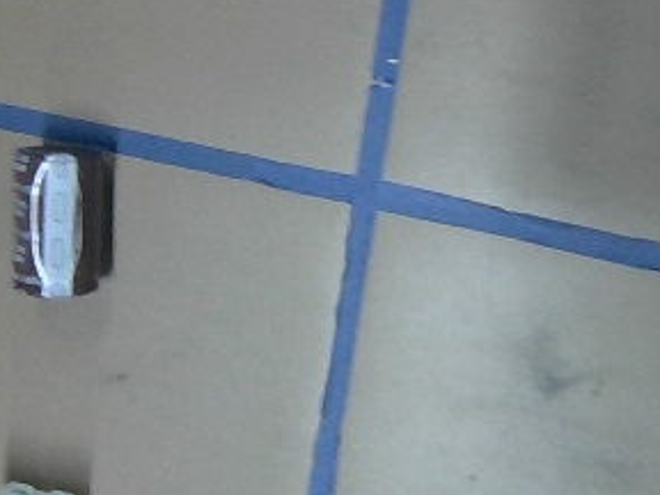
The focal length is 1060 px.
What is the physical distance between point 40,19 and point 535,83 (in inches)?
7.26

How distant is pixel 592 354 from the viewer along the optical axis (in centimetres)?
37.1

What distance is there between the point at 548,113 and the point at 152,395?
187 mm

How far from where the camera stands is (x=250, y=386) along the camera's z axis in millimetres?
411

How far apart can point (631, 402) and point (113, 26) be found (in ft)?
0.763

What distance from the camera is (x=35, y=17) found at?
411 mm

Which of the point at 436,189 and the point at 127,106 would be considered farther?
the point at 127,106

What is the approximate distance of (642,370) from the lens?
36.7cm

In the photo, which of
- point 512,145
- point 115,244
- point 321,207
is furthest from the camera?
point 115,244

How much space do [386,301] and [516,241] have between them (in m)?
0.053

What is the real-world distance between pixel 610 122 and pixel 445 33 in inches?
2.58

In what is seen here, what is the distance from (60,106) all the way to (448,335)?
6.59 inches

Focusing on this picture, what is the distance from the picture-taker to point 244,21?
1.273 ft

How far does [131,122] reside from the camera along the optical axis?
407 mm

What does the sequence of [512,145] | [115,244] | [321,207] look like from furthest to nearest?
[115,244] → [321,207] → [512,145]

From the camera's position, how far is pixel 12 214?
1.402 ft

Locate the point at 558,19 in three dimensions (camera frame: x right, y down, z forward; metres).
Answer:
(0.078, -0.078, 0.356)

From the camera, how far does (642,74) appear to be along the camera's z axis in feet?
1.150

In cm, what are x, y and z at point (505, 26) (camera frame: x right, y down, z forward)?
(6.0, -7.7, 36.2)

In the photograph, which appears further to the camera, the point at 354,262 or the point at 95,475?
the point at 95,475

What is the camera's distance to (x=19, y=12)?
41.2 centimetres

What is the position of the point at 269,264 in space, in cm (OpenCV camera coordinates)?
(-2.2, 0.6, 40.1)

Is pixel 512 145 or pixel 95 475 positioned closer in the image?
pixel 512 145
